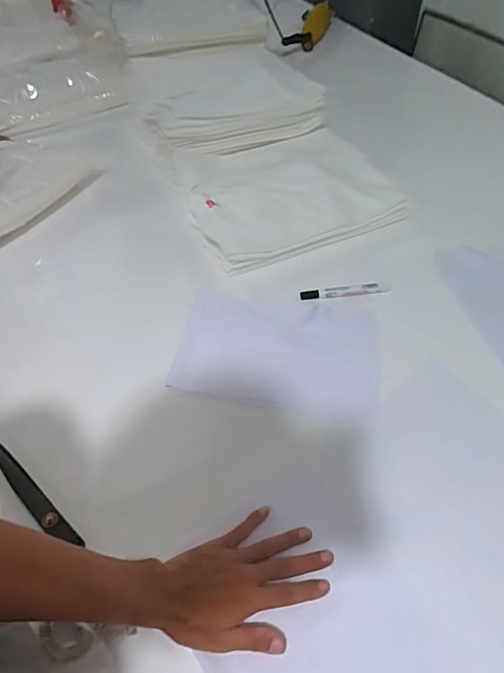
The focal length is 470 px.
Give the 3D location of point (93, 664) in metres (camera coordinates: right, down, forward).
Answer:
(-0.155, 0.320, 0.462)

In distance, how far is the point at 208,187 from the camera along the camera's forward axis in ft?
2.812

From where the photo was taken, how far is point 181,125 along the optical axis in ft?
2.796

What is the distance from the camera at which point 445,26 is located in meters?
1.278

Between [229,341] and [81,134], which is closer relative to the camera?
[229,341]

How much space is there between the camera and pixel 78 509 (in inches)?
21.72

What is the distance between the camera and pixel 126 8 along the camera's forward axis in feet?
3.861

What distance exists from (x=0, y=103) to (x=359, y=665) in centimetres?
135.1

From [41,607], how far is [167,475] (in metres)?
0.225

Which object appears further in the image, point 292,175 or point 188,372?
point 292,175

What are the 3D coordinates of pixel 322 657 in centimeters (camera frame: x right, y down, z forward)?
(6.9, 31.5, 46.3)

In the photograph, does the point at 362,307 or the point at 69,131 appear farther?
the point at 69,131

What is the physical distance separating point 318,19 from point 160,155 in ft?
2.199

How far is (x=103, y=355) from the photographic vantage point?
929mm

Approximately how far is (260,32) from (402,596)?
118.1 centimetres

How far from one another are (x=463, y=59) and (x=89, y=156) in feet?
3.534

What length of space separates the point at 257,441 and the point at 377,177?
0.547 m

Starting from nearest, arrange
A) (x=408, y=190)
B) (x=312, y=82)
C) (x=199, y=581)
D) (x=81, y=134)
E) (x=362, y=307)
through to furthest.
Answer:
(x=199, y=581) < (x=362, y=307) < (x=408, y=190) < (x=312, y=82) < (x=81, y=134)

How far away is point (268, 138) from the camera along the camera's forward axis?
927mm

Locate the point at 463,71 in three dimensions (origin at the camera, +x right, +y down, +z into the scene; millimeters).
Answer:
(609, -762, 1362)

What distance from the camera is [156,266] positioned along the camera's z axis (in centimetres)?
91.5

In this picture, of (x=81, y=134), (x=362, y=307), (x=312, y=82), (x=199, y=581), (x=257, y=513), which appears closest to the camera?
(x=199, y=581)

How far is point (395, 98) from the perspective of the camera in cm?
95.5
